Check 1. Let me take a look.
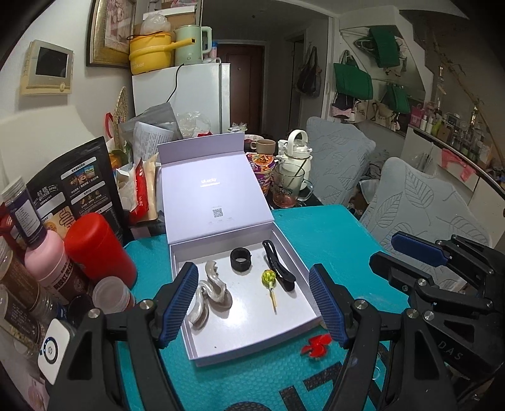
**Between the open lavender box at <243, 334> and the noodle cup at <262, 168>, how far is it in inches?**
16.4

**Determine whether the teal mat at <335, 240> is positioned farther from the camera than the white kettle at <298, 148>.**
Nope

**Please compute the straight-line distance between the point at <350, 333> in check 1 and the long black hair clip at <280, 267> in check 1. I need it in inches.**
12.0

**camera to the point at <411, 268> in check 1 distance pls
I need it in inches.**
3.7

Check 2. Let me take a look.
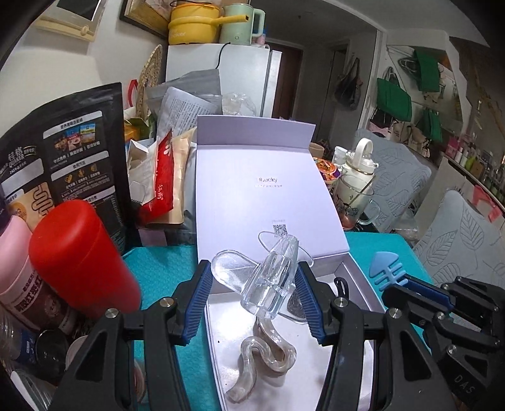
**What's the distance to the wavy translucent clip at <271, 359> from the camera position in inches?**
6.3

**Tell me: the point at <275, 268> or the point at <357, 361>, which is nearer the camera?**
point at <357, 361>

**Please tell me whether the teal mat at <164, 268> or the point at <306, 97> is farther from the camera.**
point at <306, 97>

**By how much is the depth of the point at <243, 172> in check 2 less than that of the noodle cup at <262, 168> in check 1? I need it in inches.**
8.9

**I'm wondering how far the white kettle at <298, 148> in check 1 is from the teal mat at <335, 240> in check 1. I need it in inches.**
11.4

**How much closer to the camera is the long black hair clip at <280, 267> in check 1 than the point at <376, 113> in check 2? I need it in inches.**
39.6

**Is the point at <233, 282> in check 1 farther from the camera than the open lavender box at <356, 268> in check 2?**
Yep

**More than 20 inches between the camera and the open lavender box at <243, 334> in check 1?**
Nope

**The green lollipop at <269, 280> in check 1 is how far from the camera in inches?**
13.2

